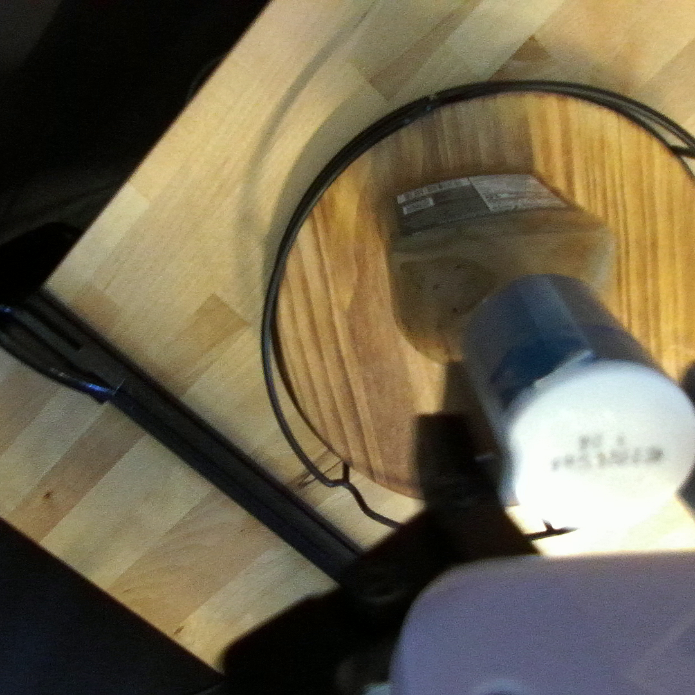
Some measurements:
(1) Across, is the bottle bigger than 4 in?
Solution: No.
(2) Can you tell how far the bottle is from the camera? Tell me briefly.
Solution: The bottle sits 5.4 in from the camera.
